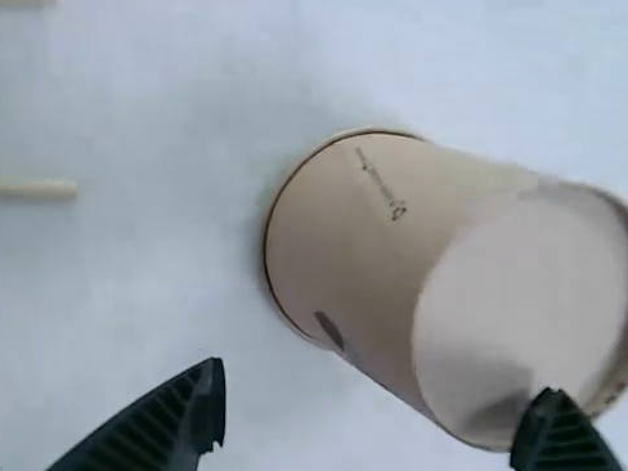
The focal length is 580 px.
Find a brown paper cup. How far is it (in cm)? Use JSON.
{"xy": [476, 283], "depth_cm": 11.5}
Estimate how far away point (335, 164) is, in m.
0.167
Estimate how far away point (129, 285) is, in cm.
18.7
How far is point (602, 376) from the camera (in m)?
0.127
